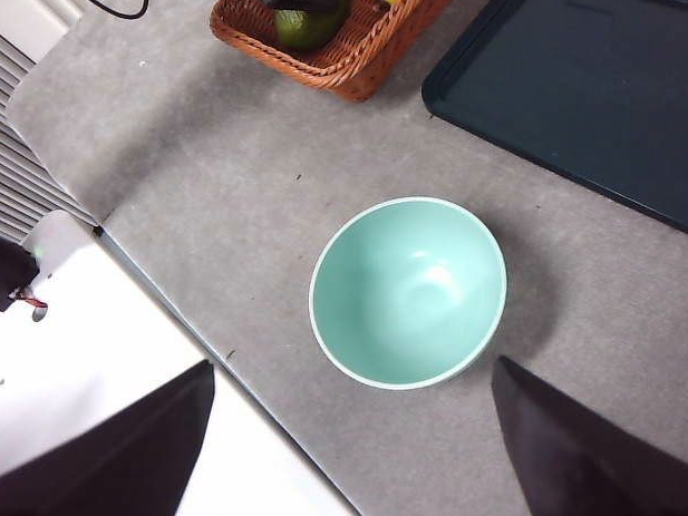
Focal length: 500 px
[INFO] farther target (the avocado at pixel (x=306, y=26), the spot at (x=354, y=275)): The avocado at pixel (x=306, y=26).
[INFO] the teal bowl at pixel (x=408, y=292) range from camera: 0.35 m.
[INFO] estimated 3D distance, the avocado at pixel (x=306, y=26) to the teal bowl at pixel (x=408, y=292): 0.26 m.
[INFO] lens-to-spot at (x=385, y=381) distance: 0.28 m.
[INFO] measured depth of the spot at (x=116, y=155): 0.55 m.
